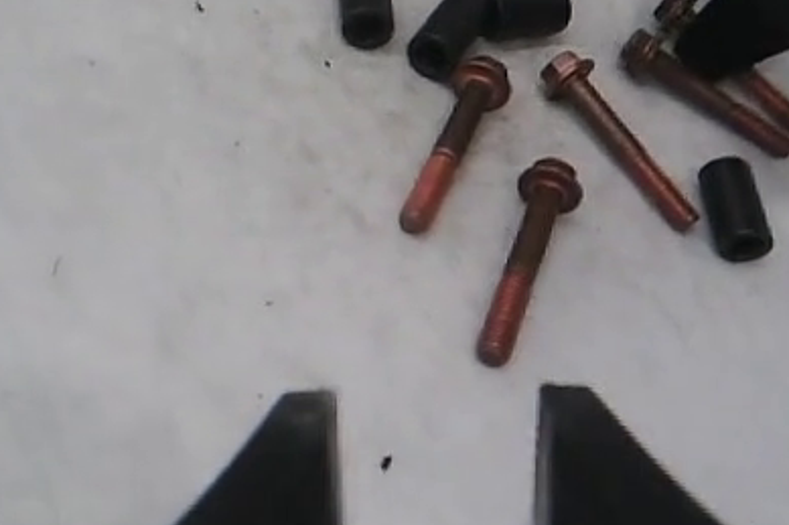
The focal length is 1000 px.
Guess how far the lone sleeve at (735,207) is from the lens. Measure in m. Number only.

0.307

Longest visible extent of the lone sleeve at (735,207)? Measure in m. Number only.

0.034

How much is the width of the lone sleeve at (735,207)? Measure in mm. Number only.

17

